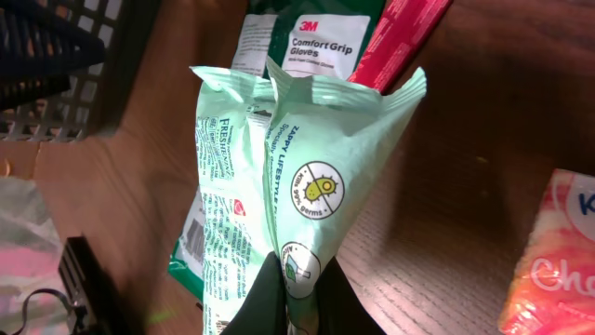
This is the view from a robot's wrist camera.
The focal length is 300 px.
the spot at pixel (x=586, y=144) depth estimate (mm):
136
camera range to the spot at pixel (x=166, y=74) (mm):
371
the spot at pixel (x=483, y=189) camera depth (mm):
158
range to the spot at pixel (x=459, y=148) (mm):
167
depth at the spot at pixel (x=368, y=77) (mm):
189
the spot at pixel (x=389, y=300) / the spot at pixel (x=459, y=148) distance (mm):
98
the spot at pixel (x=389, y=300) camera range (mm):
181
the spot at pixel (x=477, y=166) depth estimate (mm):
161
